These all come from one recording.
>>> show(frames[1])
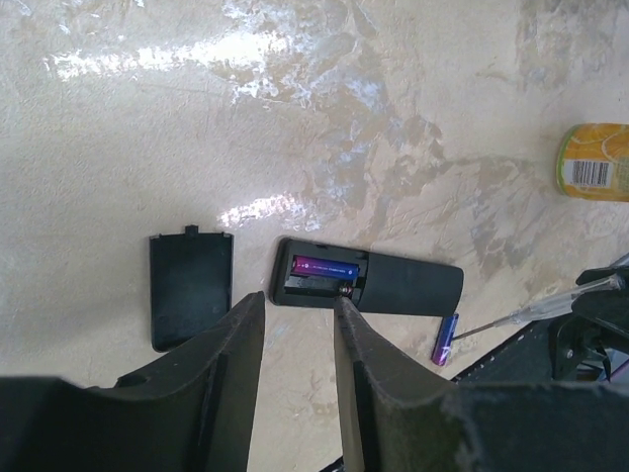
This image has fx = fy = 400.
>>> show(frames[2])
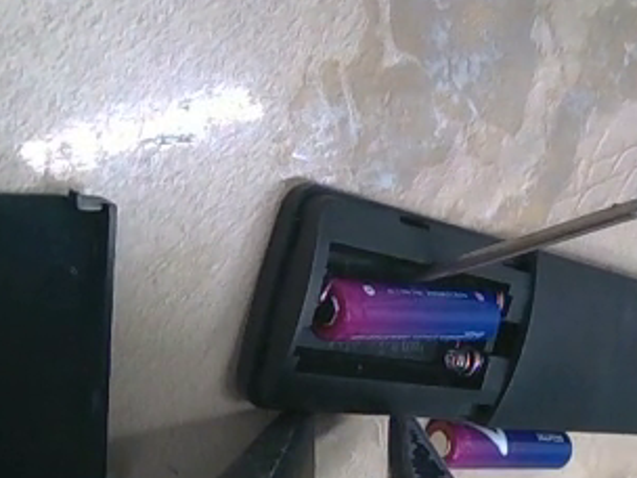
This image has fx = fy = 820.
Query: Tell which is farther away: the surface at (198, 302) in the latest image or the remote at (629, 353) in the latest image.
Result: The remote at (629, 353) in the latest image
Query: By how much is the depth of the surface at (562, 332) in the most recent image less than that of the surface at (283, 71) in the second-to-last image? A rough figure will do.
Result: 1 in
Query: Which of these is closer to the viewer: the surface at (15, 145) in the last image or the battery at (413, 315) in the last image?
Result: The surface at (15, 145) in the last image
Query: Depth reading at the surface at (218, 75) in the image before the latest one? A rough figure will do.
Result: 7 in
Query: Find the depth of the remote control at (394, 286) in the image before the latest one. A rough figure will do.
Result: 10 in
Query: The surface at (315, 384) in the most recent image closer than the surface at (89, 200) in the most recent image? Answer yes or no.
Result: No
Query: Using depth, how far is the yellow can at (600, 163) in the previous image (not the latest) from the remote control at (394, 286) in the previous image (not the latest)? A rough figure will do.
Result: 8 in
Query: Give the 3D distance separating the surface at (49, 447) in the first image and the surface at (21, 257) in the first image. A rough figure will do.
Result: 6 in
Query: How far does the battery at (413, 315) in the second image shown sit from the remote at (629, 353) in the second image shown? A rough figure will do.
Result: 3 in
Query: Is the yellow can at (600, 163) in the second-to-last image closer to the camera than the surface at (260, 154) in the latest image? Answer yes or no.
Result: No
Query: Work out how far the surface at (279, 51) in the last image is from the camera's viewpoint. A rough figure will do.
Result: 5 in
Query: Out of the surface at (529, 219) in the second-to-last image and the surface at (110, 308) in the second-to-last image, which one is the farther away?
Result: The surface at (529, 219) in the second-to-last image
